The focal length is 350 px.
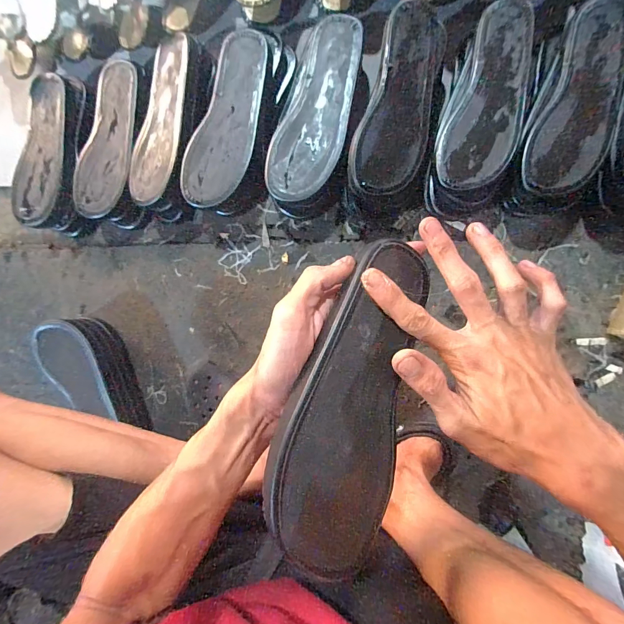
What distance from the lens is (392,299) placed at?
0.250 meters

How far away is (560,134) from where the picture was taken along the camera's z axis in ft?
1.409

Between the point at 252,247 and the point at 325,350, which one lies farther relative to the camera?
the point at 252,247

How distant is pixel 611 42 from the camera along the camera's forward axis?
1.372 ft

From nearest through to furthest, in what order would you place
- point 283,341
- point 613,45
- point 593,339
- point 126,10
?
point 283,341 < point 613,45 < point 593,339 < point 126,10

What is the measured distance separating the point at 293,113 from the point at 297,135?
31 millimetres

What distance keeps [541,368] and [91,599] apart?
0.383 m

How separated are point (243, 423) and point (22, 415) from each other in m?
0.298

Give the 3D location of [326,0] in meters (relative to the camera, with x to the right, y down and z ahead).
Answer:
(0.020, -0.449, 0.508)

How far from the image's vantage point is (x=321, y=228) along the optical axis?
550 mm

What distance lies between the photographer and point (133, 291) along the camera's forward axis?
2.027 feet

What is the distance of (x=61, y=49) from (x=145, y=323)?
1.600 feet

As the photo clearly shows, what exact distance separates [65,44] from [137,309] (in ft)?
1.527

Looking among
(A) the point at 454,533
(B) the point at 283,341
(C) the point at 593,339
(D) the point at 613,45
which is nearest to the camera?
(B) the point at 283,341

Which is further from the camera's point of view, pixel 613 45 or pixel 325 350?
pixel 613 45

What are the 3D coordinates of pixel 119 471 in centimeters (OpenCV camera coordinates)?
(-21.4, 17.8, 39.2)

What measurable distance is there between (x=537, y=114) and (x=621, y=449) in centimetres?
40.4

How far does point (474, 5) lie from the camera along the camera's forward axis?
19.24 inches

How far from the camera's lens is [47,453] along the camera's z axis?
379mm

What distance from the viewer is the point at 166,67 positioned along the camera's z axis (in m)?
0.505

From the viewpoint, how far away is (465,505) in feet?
1.775

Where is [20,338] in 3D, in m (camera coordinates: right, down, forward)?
(-0.532, 0.048, 0.644)
